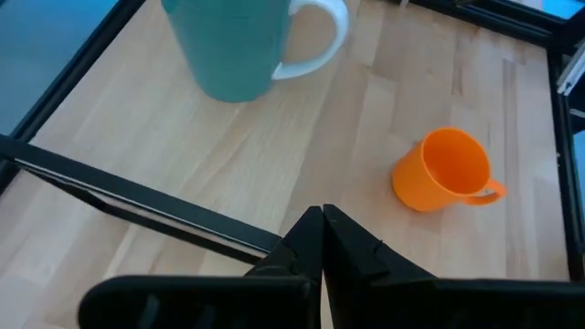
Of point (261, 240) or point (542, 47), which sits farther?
point (542, 47)

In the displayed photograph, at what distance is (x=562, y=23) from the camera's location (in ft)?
1.792

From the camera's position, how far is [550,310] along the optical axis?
35mm

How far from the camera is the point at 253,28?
17.4 centimetres

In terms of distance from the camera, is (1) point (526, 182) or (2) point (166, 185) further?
(1) point (526, 182)

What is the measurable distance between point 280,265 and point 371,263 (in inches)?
0.77

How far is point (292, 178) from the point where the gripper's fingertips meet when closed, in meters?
0.125

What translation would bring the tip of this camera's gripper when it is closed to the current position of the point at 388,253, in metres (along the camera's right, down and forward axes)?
(0.011, 0.001, -0.042)

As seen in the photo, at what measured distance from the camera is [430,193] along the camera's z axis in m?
0.334

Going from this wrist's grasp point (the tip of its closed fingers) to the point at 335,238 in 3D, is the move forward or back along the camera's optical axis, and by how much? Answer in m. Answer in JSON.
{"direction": "back", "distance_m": 0.031}

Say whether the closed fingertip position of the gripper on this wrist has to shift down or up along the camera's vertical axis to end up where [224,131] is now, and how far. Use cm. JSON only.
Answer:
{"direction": "up", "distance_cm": 4.8}

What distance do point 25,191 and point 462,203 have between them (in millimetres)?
546

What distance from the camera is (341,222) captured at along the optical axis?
87mm

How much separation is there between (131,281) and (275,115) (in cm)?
22.5

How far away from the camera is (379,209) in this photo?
0.390m

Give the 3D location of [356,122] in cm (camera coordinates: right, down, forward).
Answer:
(9.0, -6.7, 43.7)

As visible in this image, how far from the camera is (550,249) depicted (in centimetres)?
40.4

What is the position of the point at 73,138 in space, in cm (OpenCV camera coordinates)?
(-16.6, -2.2, 21.9)

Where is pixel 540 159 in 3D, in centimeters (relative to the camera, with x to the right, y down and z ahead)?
(38.5, -1.2, 45.9)

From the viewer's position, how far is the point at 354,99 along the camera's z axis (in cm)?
45.3

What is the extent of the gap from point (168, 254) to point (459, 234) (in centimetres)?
36.7

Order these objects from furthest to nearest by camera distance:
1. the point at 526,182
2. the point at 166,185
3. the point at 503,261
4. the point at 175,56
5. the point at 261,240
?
the point at 526,182 > the point at 503,261 > the point at 175,56 > the point at 166,185 > the point at 261,240

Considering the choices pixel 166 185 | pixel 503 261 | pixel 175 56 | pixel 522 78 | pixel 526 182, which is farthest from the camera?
pixel 522 78

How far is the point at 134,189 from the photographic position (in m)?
0.179

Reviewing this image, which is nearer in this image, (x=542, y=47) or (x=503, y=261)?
(x=503, y=261)

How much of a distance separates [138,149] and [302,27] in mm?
193

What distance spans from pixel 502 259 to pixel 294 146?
0.340 meters
